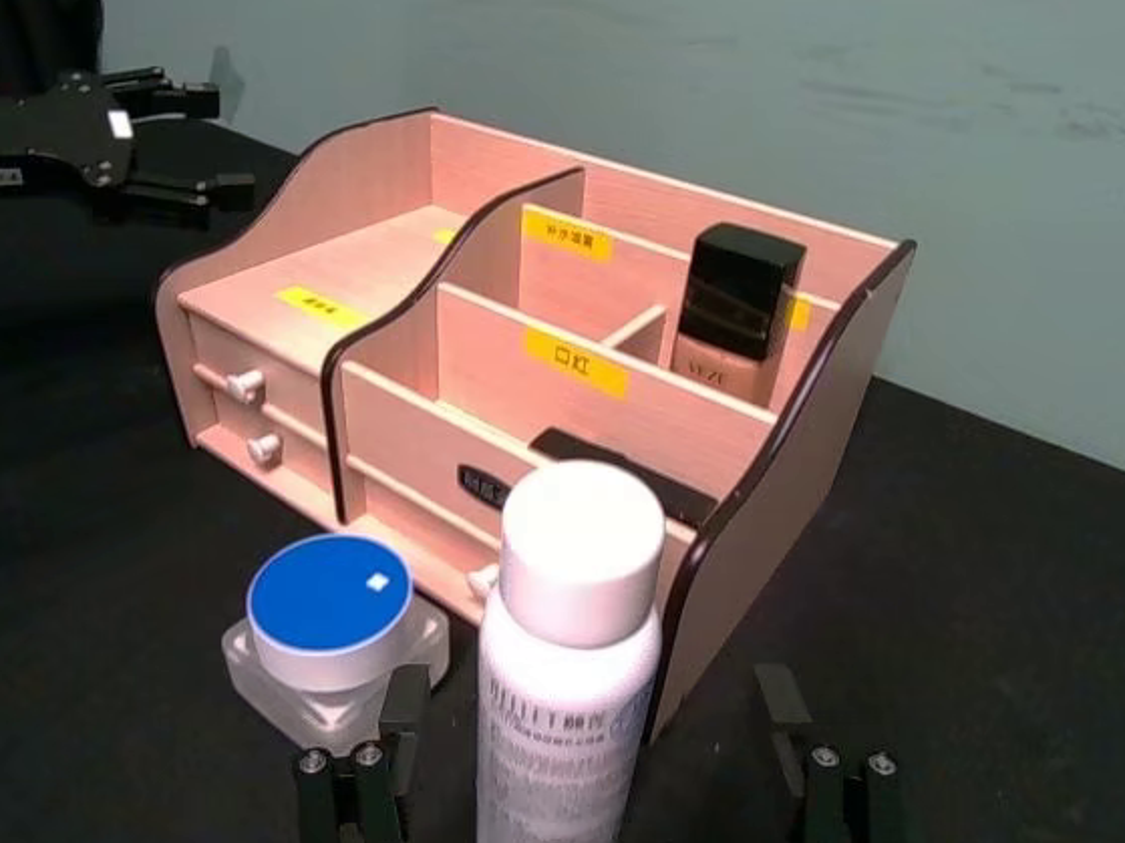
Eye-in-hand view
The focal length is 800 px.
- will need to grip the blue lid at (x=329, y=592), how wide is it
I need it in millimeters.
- 53 mm
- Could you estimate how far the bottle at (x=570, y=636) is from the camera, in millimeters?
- 168 mm
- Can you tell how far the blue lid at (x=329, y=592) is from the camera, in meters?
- 0.263 m
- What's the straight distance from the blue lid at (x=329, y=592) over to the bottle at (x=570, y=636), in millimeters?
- 123 mm
